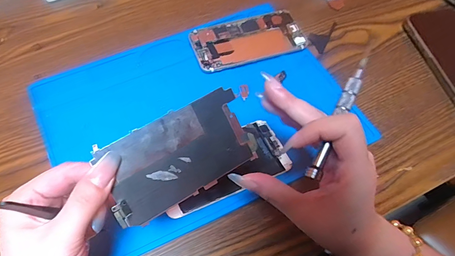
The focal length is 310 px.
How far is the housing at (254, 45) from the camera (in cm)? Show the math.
Edges: (194, 54), (299, 28)
Real size ≈ 13.3 cm
Size in pixels = √((299 - 194)² + (54 - 28)²) = 108 px
Distance = focal length × real size / size in pixels = 310 × 13.3 / 108 = 38.2 cm
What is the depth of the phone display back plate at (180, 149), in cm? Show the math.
Edges: (111, 207), (248, 139)
Real size ≈ 10.7 cm
Size in pixels = √((248 - 111)² + (207 - 139)²) = 153 px
Distance = focal length × real size / size in pixels = 310 × 10.7 / 153 = 21.7 cm
